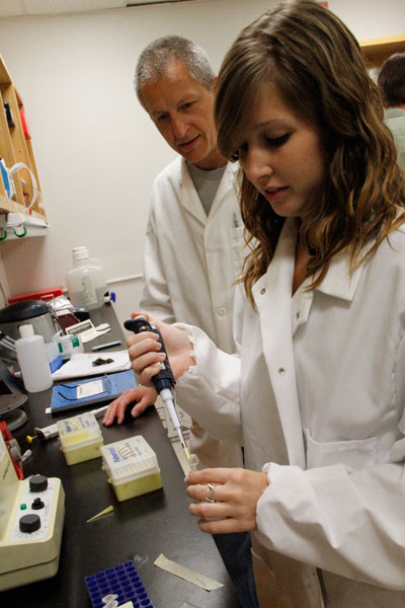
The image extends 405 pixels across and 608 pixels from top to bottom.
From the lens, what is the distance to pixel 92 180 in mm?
3557

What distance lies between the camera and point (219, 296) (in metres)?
1.71

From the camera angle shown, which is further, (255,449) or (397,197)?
(255,449)

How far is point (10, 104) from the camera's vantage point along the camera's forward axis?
264 centimetres

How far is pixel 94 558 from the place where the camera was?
87 centimetres

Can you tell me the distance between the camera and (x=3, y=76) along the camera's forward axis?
256cm

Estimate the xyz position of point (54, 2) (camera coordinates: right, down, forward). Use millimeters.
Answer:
(-1017, -2066, 3152)

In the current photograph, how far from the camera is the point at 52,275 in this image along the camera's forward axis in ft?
11.8

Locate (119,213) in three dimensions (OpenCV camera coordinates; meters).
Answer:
(-0.65, -0.72, 3.64)

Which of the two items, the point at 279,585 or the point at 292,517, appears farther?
the point at 279,585

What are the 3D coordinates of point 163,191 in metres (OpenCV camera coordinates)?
(-0.16, -0.47, 1.90)

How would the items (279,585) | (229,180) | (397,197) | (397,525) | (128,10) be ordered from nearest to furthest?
1. (397,525)
2. (397,197)
3. (279,585)
4. (229,180)
5. (128,10)

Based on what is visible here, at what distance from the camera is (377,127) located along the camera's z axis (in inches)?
32.2

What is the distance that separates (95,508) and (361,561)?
1.88ft

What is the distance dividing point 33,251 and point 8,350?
5.96 ft

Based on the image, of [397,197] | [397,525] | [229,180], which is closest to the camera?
[397,525]

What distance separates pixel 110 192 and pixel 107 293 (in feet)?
2.74

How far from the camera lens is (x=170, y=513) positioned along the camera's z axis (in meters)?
0.96

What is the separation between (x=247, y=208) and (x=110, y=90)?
2.86m

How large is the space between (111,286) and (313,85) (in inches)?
121

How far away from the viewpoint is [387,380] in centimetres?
78

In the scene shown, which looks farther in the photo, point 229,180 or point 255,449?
point 229,180

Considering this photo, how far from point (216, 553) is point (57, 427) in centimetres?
68
